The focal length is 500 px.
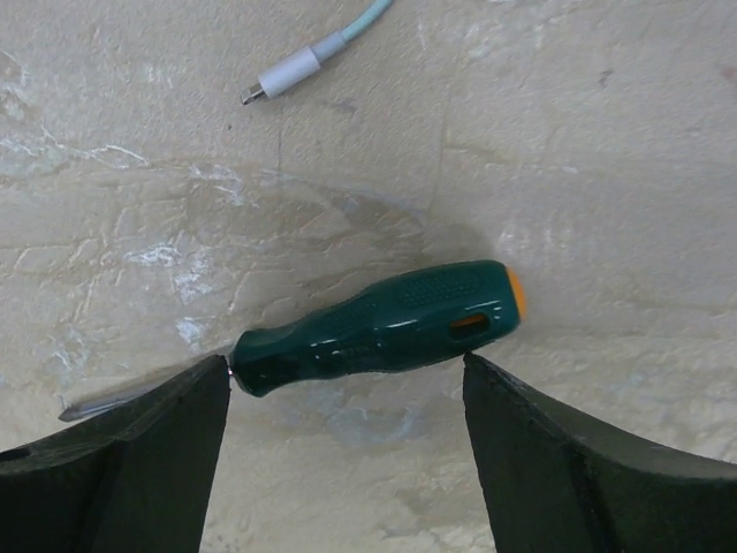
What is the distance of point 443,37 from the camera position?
0.431ft

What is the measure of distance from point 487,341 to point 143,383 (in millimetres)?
118

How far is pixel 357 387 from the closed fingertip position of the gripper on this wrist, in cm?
2.8

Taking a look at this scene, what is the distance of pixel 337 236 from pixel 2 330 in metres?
0.119

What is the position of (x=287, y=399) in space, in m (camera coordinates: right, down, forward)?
(-0.029, 0.043, 0.175)

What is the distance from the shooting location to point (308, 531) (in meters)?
0.200

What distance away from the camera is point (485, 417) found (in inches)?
4.94

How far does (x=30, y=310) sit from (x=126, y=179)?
0.194 ft

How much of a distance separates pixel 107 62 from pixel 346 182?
7.2cm

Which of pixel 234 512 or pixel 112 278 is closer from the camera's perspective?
pixel 112 278

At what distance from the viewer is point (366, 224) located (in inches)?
5.93

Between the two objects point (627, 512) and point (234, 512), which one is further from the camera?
point (234, 512)

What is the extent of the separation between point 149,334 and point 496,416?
0.375ft

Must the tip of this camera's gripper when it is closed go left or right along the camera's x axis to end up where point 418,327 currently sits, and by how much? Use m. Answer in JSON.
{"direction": "right", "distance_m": 0.020}

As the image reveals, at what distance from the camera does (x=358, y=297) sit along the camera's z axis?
144 mm

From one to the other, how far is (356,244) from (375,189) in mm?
18

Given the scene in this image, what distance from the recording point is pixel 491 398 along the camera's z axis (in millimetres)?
121

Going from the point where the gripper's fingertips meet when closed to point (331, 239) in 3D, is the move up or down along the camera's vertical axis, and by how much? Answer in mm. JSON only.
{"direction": "up", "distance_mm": 40}

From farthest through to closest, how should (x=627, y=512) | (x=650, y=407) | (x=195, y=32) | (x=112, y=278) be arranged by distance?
(x=650, y=407) → (x=112, y=278) → (x=195, y=32) → (x=627, y=512)

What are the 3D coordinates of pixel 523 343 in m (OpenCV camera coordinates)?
(0.051, 0.022, 0.167)

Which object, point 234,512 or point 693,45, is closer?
point 693,45

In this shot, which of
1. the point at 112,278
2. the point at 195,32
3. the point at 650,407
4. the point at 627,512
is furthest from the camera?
the point at 650,407

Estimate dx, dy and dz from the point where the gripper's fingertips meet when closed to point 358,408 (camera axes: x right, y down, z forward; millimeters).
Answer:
(3, 19, 29)

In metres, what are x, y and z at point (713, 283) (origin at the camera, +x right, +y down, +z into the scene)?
(0.109, 0.002, 0.160)

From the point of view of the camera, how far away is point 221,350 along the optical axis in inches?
6.57

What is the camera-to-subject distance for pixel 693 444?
185mm

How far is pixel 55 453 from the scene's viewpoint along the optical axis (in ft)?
0.237
